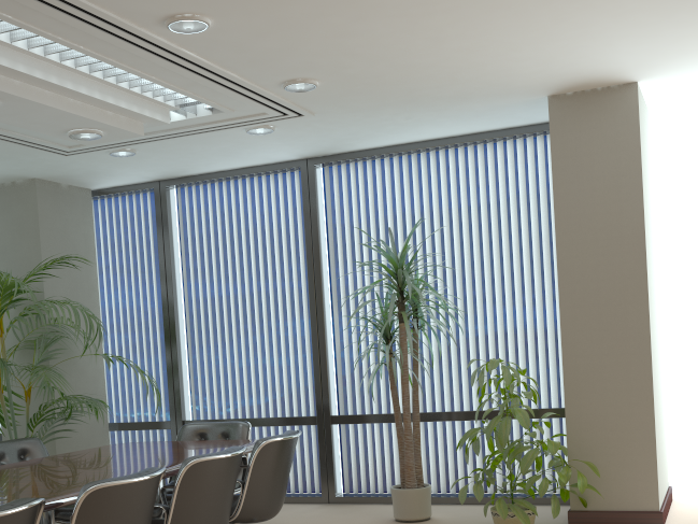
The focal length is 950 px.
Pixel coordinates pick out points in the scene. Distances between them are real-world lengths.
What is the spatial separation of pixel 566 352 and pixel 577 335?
142mm

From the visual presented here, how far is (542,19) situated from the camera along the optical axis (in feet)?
17.2

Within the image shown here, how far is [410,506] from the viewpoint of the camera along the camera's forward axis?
23.3ft

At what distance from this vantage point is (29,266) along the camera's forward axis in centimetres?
848

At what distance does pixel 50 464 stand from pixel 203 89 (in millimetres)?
2569

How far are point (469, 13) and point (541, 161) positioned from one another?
2943 mm

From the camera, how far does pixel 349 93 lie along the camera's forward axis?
21.0 ft

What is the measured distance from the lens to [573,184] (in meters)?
6.75

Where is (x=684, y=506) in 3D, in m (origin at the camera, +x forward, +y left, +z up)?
(7.11, -2.57, -1.86)

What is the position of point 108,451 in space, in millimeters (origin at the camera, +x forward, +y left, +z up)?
(6575, 1705, -1333)

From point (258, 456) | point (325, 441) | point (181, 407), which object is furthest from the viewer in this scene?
point (181, 407)

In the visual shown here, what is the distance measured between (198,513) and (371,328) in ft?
9.27

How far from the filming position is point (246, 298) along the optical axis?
8.75 m

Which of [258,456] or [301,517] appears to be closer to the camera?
[258,456]

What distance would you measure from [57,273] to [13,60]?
150 inches

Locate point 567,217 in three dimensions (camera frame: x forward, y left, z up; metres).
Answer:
(6.75, -1.53, 0.30)

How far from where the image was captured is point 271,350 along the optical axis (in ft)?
28.4

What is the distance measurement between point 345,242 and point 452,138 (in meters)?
1.30

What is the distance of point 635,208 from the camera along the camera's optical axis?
21.6 feet

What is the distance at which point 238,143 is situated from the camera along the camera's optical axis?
7.69 meters

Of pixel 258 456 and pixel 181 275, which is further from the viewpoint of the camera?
pixel 181 275

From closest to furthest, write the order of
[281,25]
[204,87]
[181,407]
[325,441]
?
[281,25]
[204,87]
[325,441]
[181,407]

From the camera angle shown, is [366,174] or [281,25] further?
[366,174]
